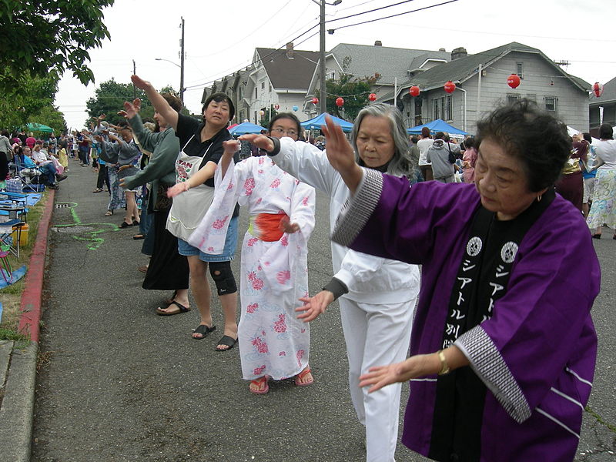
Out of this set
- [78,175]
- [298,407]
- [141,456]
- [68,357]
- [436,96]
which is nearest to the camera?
[141,456]

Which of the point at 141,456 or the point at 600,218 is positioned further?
the point at 600,218

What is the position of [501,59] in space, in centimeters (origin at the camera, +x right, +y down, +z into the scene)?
(1005, -889, 3098)

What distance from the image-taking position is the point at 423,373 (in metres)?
1.52

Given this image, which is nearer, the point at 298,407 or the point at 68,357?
the point at 298,407

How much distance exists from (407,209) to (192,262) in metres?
3.24

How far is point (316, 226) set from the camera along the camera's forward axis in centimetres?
1070

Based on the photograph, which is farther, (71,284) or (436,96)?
(436,96)

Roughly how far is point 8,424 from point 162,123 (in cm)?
321

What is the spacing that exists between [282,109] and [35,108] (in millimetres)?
28603

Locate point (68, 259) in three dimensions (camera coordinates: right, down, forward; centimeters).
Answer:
(-339, 40, 847)

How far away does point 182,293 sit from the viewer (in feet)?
19.3

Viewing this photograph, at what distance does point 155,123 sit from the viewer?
263 inches

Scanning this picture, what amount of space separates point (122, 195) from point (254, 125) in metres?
16.4

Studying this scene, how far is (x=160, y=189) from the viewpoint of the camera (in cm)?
573

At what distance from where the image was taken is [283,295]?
4.04 m

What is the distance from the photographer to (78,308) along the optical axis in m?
6.02

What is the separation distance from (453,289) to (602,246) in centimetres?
858

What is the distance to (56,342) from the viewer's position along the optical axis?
197 inches

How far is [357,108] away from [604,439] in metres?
35.0

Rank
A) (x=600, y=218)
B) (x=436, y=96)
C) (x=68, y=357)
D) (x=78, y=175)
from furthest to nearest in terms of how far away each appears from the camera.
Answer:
(x=436, y=96) → (x=78, y=175) → (x=600, y=218) → (x=68, y=357)

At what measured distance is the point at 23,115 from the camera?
58.1 feet

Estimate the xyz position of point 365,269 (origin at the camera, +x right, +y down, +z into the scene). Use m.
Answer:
(0.25, 0.17, 2.61)
